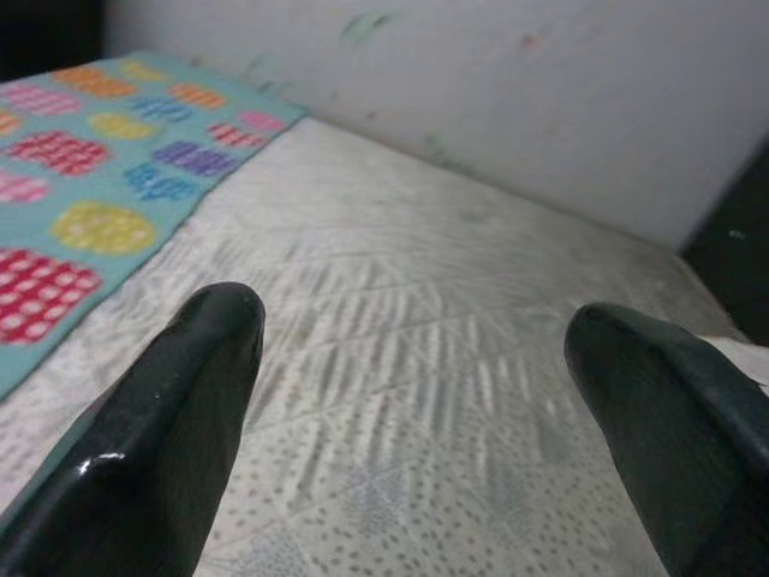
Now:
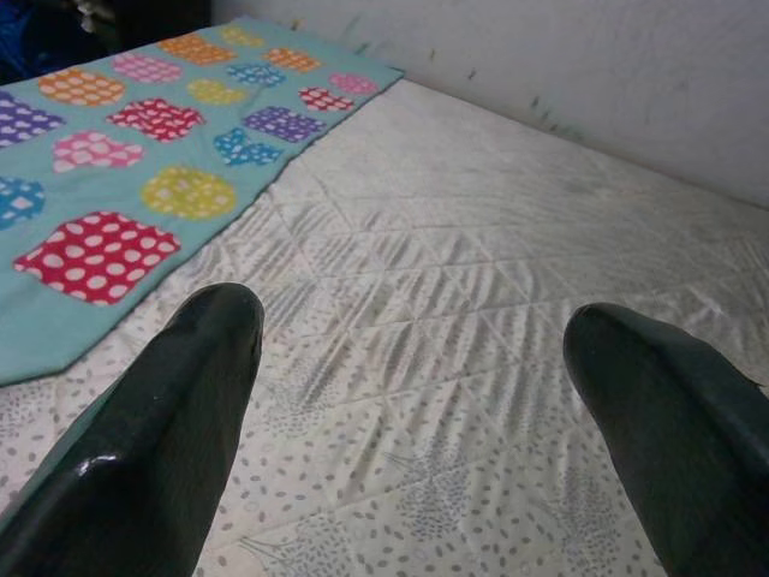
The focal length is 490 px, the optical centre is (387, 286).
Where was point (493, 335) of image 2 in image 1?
[412, 350]
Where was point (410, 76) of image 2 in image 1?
[314, 114]
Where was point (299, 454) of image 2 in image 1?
[246, 473]
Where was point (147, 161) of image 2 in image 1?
[53, 196]
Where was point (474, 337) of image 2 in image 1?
[395, 353]
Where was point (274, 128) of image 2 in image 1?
[185, 163]
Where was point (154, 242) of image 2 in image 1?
[71, 278]
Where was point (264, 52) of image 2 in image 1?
[167, 87]
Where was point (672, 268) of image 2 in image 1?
[554, 284]
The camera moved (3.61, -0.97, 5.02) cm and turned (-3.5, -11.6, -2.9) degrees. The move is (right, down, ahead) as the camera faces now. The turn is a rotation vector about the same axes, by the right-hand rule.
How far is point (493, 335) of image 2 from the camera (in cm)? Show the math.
Same point in image 1: (412, 350)
Lens distortion: small
With the camera's turn undone = (412, 350) rotated by (3.5, 11.6, 2.9) degrees = (511, 325)
Disparity in x = 511 − 493 = 18 px
Pixels from centre = 511 − 387 = 124 px
Depth = (focal length × move right − pixels from centre × move ahead) ÷ disparity = (490 × 3.61 − 124 × 5.02) ÷ 18 = (1768.9 − 622.48) ÷ 18 = 1146.42 ÷ 18 = 63.7 cm
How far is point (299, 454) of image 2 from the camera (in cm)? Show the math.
Same point in image 1: (246, 473)
Lens distortion: small
With the camera's turn undone = (246, 473) rotated by (3.5, 11.6, 2.9) degrees = (343, 429)
Disparity in x = 343 − 299 = 44 px
Pixels from centre = 343 − 387 = -44 px
Depth = (focal length × move right − pixels from centre × move ahead) ÷ disparity = (490 × 3.61 − (-44) × 5.02) ÷ 44 = (1768.9 − (-220.88)) ÷ 44 = 1989.78 ÷ 44 = 45.2 cm
